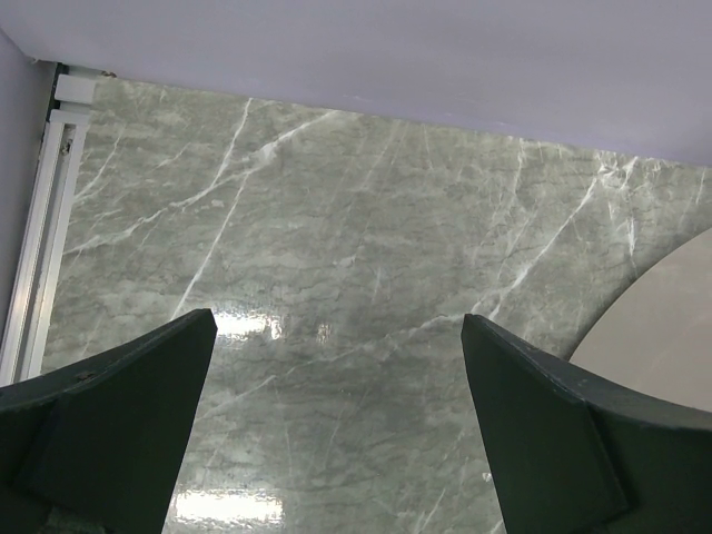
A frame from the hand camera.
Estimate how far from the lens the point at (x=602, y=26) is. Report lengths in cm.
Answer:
I'd estimate 25.0 cm.
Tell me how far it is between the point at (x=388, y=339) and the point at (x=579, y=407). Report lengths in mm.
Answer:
About 258 mm apart.
